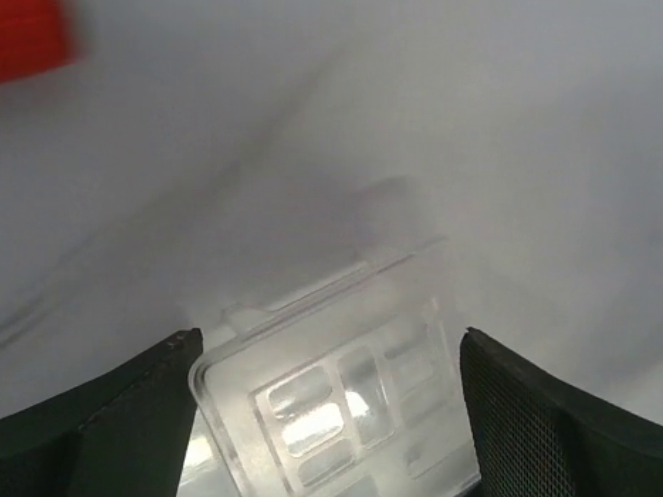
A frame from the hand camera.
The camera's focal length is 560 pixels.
How far is the spot at (48,315) to the spot at (426,398) in cm? Tell me briefly. Answer: They're about 11.5 centimetres apart.
Relative to the spot at (48,315), how far back does the spot at (625,200) sit in cm? Tell me briefly. Answer: That's about 9.1 centimetres.
Between the spot at (658,352) and the spot at (426,398), which is further from where the shot was taken? Tell me briefly. Answer: Farther: the spot at (658,352)
the spot at (530,223) further from lens than the spot at (284,338)
Reply YES or NO. Answer: YES.
